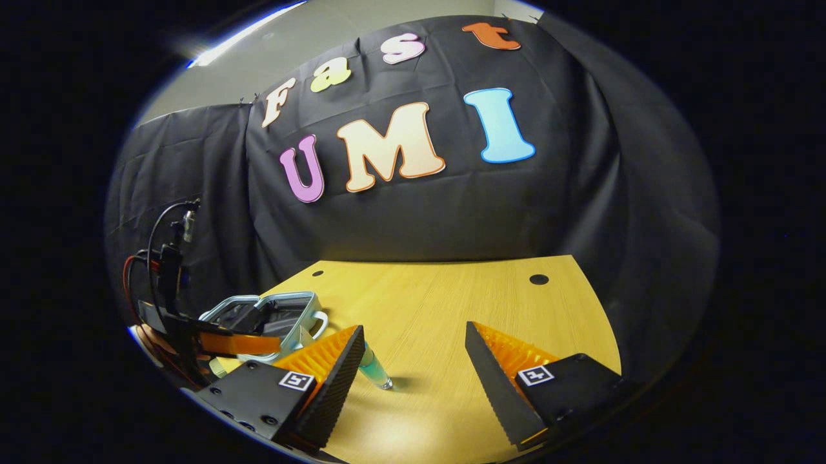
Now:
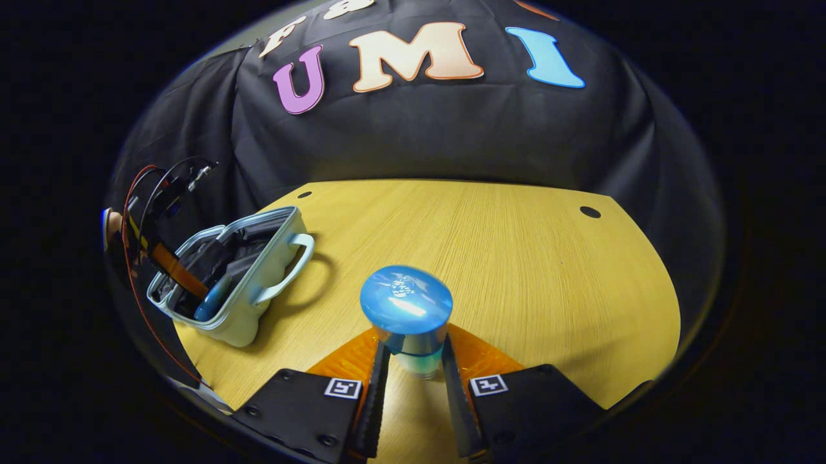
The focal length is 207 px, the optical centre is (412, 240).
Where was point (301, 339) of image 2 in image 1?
hidden
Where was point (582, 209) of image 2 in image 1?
[532, 278]
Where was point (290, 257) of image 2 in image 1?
[312, 324]
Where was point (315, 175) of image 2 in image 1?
[325, 254]
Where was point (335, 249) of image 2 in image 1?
[342, 321]
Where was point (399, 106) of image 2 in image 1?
[382, 204]
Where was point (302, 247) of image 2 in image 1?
[320, 320]
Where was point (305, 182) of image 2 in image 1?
[317, 260]
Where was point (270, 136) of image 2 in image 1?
[285, 216]
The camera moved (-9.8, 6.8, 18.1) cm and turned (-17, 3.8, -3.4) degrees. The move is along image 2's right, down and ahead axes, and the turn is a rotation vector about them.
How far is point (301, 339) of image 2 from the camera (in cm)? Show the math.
Same point in image 1: hidden, so can't triangulate
Estimated depth ≈ 20.3 cm
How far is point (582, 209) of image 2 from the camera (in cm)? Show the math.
Same point in image 1: (532, 278)
Lens distortion: too large to triangulate
Estimated depth ≈ 36.3 cm
